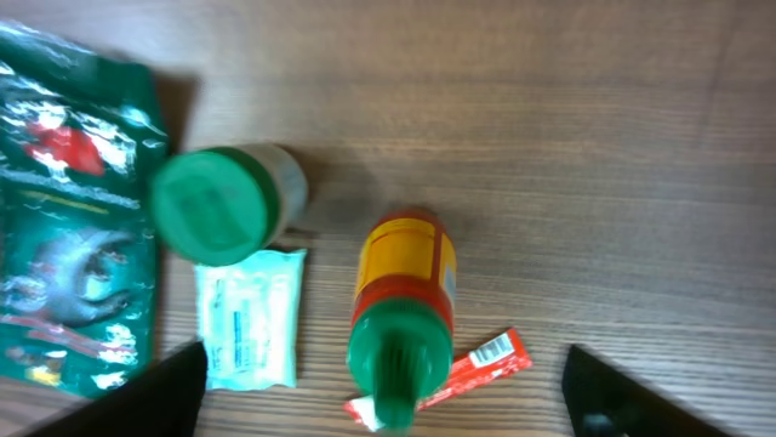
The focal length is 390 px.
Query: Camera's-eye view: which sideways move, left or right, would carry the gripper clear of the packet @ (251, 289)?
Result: Right.
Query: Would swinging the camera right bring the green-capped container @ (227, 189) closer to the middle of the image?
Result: No.
